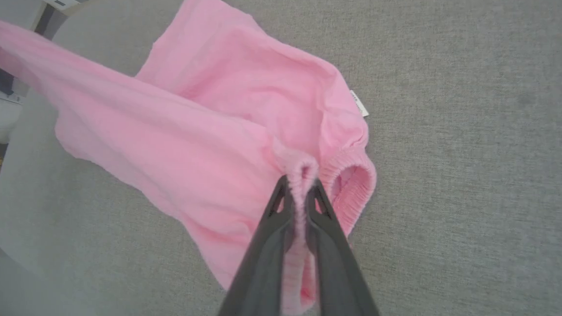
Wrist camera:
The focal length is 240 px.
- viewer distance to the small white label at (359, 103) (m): 0.181
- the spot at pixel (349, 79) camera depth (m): 0.190
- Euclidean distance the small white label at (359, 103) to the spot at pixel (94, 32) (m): 0.454
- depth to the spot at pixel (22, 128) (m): 0.433
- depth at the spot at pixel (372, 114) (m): 0.176
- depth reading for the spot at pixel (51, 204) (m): 0.328
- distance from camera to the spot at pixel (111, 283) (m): 0.257
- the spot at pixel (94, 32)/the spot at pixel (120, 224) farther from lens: spot at pixel (94, 32)
